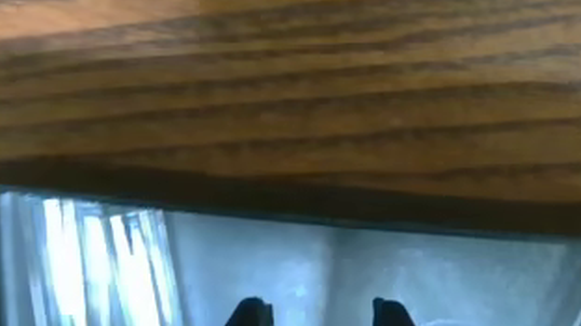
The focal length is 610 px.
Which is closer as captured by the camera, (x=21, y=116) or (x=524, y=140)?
(x=524, y=140)

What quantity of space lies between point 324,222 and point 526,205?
49mm

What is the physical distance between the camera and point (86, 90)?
15.6cm

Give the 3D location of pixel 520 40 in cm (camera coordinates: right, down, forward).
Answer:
(5.3, -2.8, 13.6)

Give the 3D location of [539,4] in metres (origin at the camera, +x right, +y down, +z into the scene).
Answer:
(0.056, -0.036, 0.133)

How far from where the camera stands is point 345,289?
15.3 cm

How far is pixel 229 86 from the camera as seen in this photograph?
0.488ft

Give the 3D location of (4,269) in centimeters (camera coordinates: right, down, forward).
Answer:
(-7.5, 2.8, 16.6)

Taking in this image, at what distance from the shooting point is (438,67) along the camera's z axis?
0.458 ft

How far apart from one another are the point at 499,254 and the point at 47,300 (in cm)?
11.9

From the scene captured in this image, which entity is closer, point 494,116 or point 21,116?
point 494,116

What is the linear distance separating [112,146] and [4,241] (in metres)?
0.04

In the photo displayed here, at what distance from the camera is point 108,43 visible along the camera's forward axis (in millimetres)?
152

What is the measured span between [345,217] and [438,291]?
0.097 ft

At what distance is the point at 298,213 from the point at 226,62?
0.04 metres

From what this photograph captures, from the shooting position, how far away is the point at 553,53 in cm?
13.5

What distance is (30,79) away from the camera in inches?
6.22

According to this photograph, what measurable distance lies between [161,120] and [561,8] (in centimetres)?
9.8

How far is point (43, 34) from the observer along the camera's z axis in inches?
6.09

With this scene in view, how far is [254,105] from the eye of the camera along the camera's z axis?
5.86 inches

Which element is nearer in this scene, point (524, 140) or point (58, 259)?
point (524, 140)
